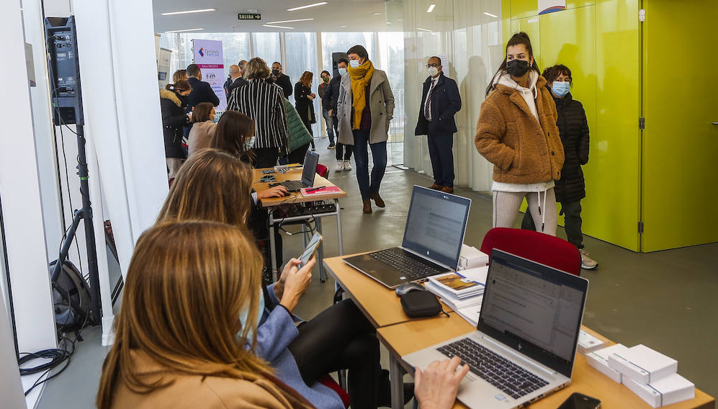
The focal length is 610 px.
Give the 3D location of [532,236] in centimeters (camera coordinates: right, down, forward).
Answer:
(70, 13, 241)

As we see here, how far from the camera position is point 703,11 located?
4.83 meters

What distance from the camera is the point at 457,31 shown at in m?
7.95

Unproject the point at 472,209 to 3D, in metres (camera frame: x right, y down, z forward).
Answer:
(1.29, 0.06, 6.87)

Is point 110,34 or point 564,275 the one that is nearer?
point 564,275

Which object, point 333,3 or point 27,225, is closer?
point 27,225

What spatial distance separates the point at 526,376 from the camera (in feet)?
5.07

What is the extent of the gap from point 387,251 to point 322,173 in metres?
2.53

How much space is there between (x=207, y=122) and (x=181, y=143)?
2.15 metres

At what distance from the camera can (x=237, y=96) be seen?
568 cm

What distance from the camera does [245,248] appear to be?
1247 millimetres

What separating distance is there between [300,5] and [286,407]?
10301 mm

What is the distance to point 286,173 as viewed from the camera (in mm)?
5308

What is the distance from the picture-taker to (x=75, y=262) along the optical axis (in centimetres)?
437

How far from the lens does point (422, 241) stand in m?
2.60

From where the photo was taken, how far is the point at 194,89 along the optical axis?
28.5 ft

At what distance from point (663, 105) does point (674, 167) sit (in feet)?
1.76

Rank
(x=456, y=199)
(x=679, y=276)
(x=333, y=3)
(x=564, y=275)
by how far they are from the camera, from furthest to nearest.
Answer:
(x=333, y=3)
(x=679, y=276)
(x=456, y=199)
(x=564, y=275)

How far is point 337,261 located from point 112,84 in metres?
1.74

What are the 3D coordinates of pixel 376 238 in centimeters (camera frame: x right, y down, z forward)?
(17, 32, 583)

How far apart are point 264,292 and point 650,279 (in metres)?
3.11

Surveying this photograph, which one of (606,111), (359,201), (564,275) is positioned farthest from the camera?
(359,201)

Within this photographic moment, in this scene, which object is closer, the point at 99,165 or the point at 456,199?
the point at 456,199
